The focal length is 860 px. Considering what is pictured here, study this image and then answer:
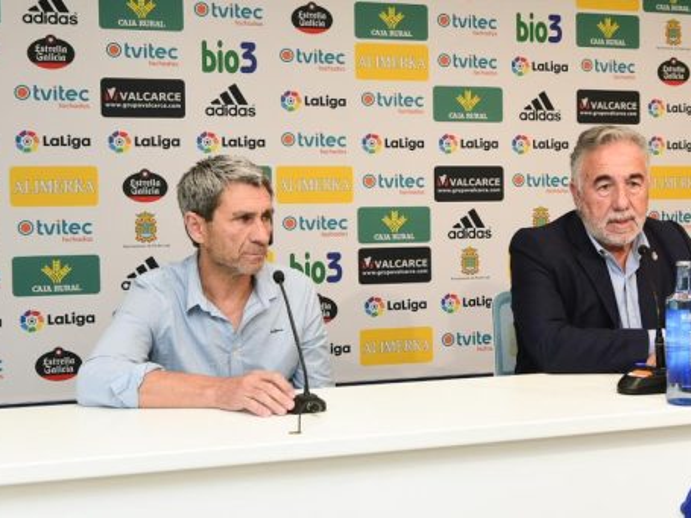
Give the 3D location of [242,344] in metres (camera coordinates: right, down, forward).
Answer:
(-0.27, 0.22, 2.25)

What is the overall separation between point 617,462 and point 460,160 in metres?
2.63

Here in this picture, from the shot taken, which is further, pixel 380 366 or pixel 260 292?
pixel 380 366

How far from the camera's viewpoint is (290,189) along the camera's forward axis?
12.6 feet

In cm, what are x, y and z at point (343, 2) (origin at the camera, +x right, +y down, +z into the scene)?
(-1, -116, 388)

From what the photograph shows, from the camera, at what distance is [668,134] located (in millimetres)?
4306

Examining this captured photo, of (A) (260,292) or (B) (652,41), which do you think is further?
(B) (652,41)

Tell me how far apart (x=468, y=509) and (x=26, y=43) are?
2882 mm

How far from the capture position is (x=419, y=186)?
397 cm

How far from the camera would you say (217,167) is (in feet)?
7.40

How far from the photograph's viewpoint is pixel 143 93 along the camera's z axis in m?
3.65

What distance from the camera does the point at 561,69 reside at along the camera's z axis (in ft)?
13.7

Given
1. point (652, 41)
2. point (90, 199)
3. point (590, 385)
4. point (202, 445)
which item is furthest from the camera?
point (652, 41)

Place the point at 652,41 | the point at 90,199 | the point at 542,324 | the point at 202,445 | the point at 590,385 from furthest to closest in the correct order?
the point at 652,41
the point at 90,199
the point at 542,324
the point at 590,385
the point at 202,445

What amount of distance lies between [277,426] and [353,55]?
2.70 meters

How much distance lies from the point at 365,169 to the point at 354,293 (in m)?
0.57

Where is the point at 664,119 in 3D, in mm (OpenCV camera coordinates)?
(1621, -710, 4303)

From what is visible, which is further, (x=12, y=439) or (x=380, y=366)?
(x=380, y=366)

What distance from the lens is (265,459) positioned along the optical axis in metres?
1.34

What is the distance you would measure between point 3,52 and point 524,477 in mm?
2917

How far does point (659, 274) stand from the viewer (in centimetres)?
238

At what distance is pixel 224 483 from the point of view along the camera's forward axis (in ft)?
4.44

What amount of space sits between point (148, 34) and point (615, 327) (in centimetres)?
236
